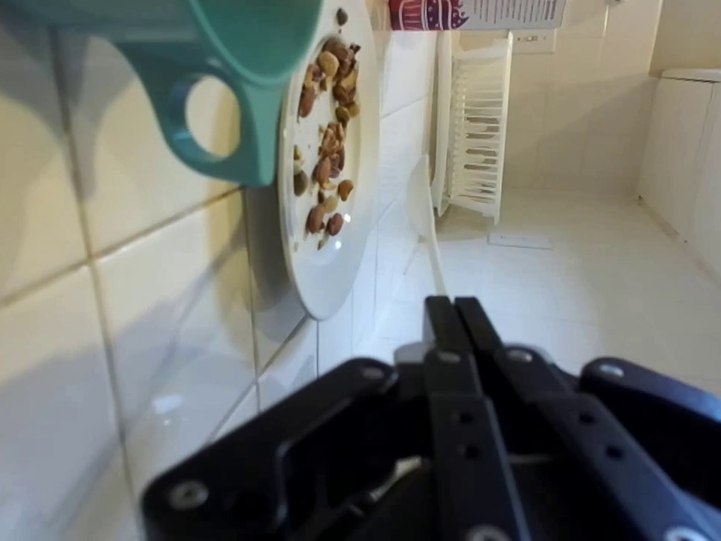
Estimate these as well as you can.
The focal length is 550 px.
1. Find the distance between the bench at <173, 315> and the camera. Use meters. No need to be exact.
0.22 meters
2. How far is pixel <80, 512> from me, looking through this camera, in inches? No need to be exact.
7 inches
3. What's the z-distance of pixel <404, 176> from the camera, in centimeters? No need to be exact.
78 centimeters
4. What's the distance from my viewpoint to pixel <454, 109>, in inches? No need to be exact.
43 inches
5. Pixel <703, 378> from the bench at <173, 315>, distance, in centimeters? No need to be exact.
60 centimeters
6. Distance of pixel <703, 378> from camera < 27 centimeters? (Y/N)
N
